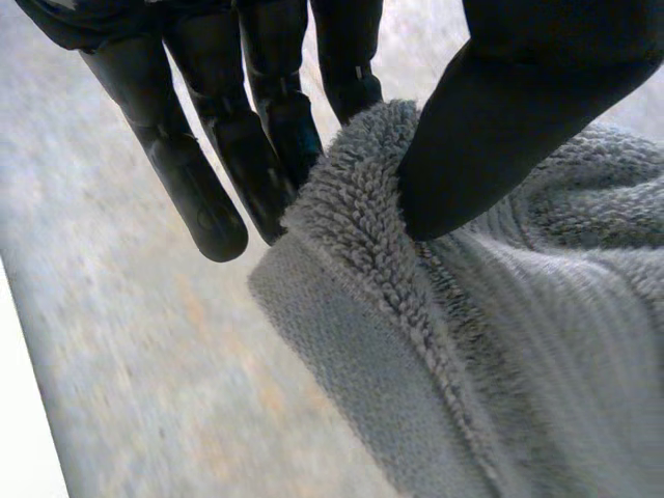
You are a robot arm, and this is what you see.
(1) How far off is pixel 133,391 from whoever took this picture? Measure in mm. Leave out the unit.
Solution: 541
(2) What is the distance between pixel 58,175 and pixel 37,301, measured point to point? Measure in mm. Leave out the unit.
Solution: 209
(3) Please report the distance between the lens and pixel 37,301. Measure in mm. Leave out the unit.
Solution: 593
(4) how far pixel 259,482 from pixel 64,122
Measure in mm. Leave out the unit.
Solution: 659
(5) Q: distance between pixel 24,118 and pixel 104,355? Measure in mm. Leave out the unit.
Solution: 458
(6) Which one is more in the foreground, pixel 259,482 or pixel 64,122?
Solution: pixel 259,482
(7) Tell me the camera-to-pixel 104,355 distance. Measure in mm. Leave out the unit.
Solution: 559
